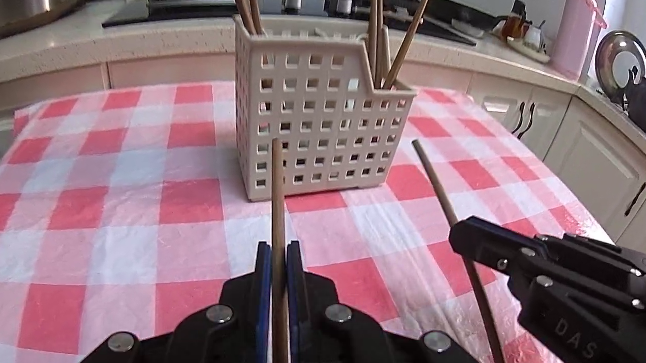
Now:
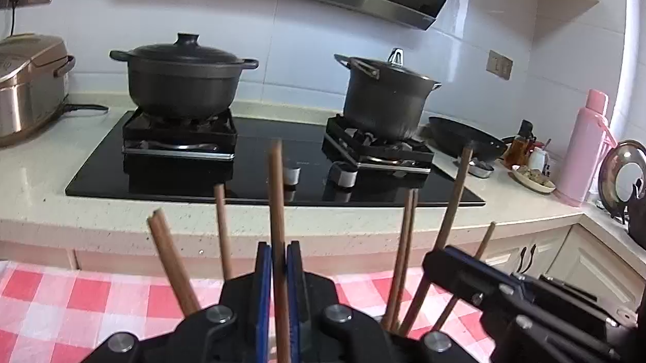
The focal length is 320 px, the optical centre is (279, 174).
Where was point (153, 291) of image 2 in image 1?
[180, 91]
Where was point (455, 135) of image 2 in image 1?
[452, 10]
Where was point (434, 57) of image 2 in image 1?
out of view
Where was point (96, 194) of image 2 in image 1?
[130, 20]
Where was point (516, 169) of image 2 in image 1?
[511, 39]
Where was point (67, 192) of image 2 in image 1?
[103, 25]
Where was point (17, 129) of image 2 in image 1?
[47, 9]
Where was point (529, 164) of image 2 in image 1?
[524, 38]
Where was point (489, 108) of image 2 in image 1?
out of view
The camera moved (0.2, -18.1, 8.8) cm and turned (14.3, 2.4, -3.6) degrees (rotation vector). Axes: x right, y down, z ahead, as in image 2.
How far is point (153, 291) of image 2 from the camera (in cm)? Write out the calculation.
Match in image 1: (180, 91)
Lens distortion: too large to triangulate
Depth by eye ≈ 39.2 cm
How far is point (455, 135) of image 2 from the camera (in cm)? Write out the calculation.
Match in image 1: (452, 10)
Lens distortion: too large to triangulate
Depth by eye ≈ 90.5 cm
